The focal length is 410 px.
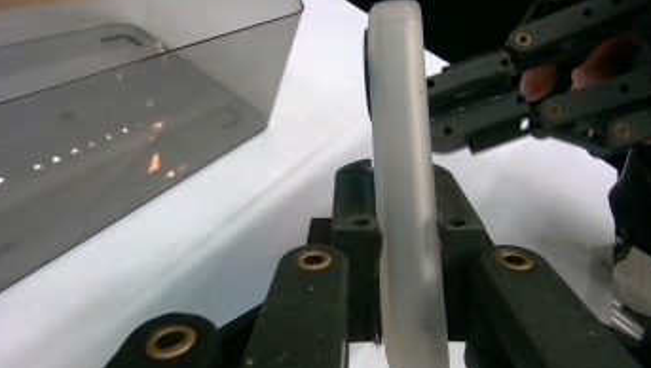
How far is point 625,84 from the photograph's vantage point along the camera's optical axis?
0.133 meters

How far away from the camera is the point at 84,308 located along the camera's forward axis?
0.648 feet

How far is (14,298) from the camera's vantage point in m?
0.192

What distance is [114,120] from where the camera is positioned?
184 mm

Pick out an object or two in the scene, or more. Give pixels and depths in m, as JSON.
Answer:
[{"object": "case", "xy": [403, 145], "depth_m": 0.083}]

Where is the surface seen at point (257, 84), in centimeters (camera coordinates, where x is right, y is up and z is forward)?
(-4.3, 6.4, 26.6)

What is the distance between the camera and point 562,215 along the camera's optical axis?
368mm

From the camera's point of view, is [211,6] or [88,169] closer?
[88,169]

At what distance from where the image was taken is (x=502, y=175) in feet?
1.260

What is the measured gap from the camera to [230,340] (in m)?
0.066

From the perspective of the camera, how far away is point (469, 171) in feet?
1.221

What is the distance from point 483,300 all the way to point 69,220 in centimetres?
19.8

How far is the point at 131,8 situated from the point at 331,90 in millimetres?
186

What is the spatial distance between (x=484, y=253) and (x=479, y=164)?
1.098ft

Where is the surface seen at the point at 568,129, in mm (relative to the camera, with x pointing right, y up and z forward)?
(87, 19, 141)

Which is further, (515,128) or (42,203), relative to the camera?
(42,203)

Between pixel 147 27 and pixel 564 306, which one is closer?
pixel 564 306

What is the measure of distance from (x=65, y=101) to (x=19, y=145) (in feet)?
0.071
